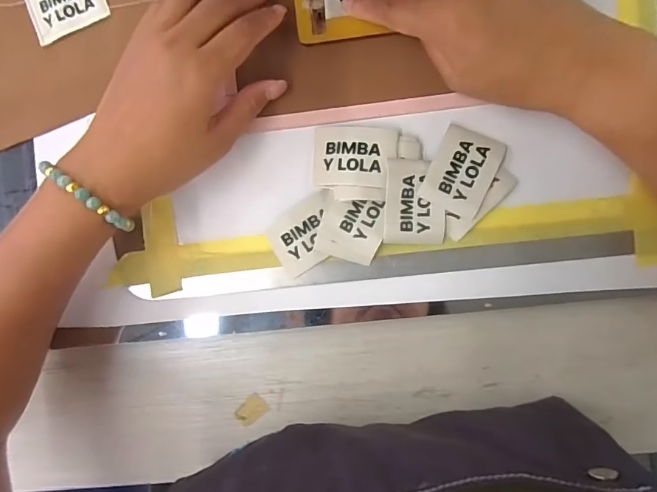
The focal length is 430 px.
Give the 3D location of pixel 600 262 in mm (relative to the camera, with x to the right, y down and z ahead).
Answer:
(183, 11, 294)

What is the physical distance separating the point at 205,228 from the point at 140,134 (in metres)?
0.085

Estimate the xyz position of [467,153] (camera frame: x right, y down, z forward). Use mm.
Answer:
(92, -61, 288)

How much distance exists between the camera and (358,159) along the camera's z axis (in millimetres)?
291

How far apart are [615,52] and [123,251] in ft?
1.083

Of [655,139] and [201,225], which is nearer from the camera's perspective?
[655,139]

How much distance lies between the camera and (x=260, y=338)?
32.6cm

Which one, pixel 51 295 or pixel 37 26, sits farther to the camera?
pixel 37 26

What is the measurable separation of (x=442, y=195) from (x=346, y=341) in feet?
0.419

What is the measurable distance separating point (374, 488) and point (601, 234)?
0.703 feet

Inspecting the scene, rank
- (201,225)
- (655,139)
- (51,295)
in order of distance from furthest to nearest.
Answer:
(201,225), (51,295), (655,139)

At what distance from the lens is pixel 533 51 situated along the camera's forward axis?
0.776 feet

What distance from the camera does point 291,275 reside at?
30.6 cm

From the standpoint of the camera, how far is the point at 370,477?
0.208 meters

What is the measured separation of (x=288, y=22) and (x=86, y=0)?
5.81 inches

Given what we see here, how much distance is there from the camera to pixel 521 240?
29.2 cm

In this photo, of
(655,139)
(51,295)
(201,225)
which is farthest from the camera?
(201,225)

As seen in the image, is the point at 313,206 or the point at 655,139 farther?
the point at 313,206

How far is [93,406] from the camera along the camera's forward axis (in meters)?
0.351

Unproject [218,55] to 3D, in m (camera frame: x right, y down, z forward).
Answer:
(-0.064, -0.110, 0.251)

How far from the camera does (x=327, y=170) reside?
29.7 cm

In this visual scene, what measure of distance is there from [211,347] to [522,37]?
286 millimetres

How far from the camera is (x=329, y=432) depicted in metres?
0.254
